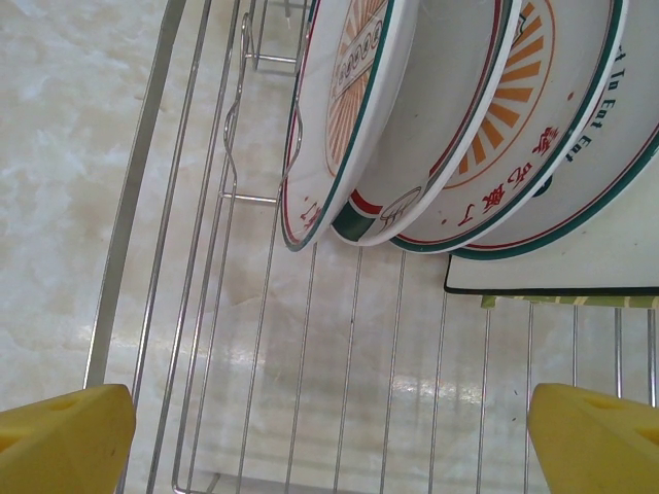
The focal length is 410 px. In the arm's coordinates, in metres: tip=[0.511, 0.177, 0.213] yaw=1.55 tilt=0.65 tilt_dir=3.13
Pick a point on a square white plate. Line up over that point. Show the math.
Square white plate: at (577, 247)
Where the gripper would land: (332, 357)
Gap right in the picture ≈ 0.123 m
Gap up in the picture ≈ 0.057 m
Picture right, in the arm's axes = (cos(yaw), sin(yaw)) = (cos(1.55), sin(1.55)) = (0.021, 1.000)
Picture up, in the arm's axes = (-sin(yaw), cos(yaw)) = (-1.000, 0.021)
Move = gap right × picture right + gap up × picture up = 0.123 × (0.021, 1.000) + 0.057 × (-1.000, 0.021) = (-0.054, 0.124) m
Goal = tip + move = (0.511, 0.177) + (-0.054, 0.124) = (0.457, 0.301) m
Length of the move = √((-0.054)² + 0.124²) = 0.135 m
Lined up before the move (within 0.02 m)? 0.135 ≥ 0.02, so no
